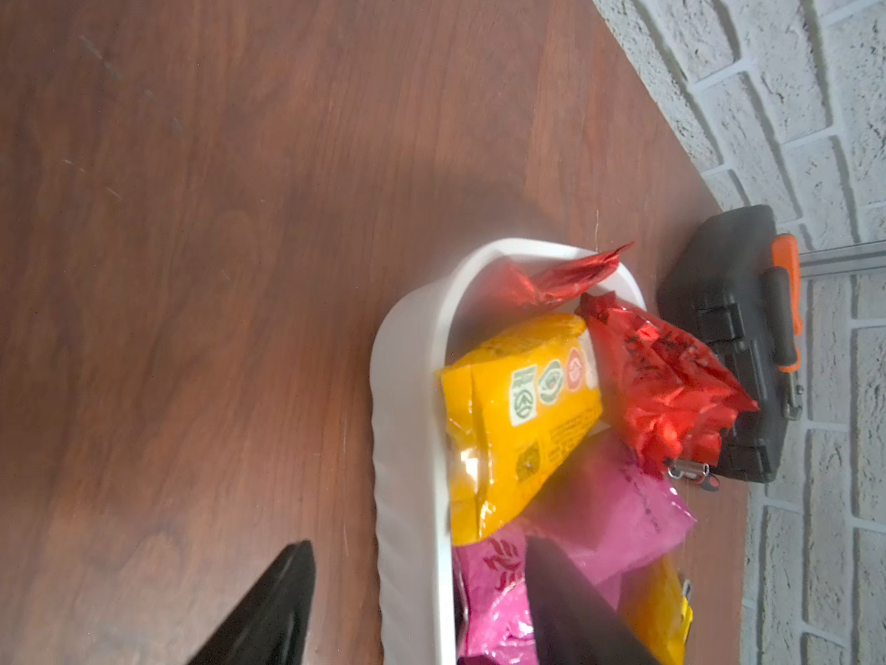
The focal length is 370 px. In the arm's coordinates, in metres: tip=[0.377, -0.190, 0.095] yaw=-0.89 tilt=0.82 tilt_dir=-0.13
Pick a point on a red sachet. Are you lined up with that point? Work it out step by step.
Red sachet: pixel (672, 395)
Where the gripper would land, going straight down: (311, 472)
Offset right in the image ~ 0.123 m
Offset up in the image ~ 0.030 m
Image right, in the arm's axes = (cos(yaw), sin(yaw)) = (cos(-0.89), sin(-0.89)) = (0.629, -0.777)
Image up, in the arm's axes = (-sin(yaw), cos(yaw)) = (0.777, 0.629)
Move = offset right * image right + offset up * image up = 0.123 * (0.629, -0.777) + 0.030 * (0.777, 0.629) = (0.101, -0.077) m
Target = tip + move = (0.377, -0.190) + (0.101, -0.077) = (0.478, -0.267) m
Distance to move = sqrt(0.101**2 + (-0.077)**2) = 0.127 m
Lined up (within 0.02 m)? 0.127 >= 0.02, so no
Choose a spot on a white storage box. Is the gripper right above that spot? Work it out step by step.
White storage box: pixel (410, 451)
Where the gripper would land, going straight down: (311, 472)
Offset right in the image ~ 0.022 m
Offset up in the image ~ 0.013 m
Image right, in the arm's axes = (cos(yaw), sin(yaw)) = (cos(-0.89), sin(-0.89)) = (0.629, -0.777)
Image up, in the arm's axes = (-sin(yaw), cos(yaw)) = (0.777, 0.629)
Move = offset right * image right + offset up * image up = 0.022 * (0.629, -0.777) + 0.013 * (0.777, 0.629) = (0.024, -0.009) m
Target = tip + move = (0.377, -0.190) + (0.024, -0.009) = (0.401, -0.199) m
Distance to move = sqrt(0.024**2 + (-0.009)**2) = 0.026 m
Lined up (within 0.02 m)? 0.026 >= 0.02, so no
